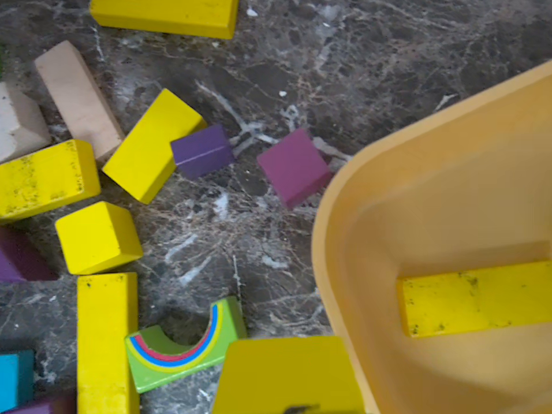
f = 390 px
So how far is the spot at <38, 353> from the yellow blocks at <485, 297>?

Approx. 0.260m.

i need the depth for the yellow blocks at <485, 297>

Approx. 0.203m.

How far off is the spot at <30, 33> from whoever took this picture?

Approx. 0.271m.

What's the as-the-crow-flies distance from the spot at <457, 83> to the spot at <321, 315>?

Approx. 0.160m.

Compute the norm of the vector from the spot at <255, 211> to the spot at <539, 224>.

Approx. 0.168m.

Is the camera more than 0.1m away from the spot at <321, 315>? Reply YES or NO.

YES.

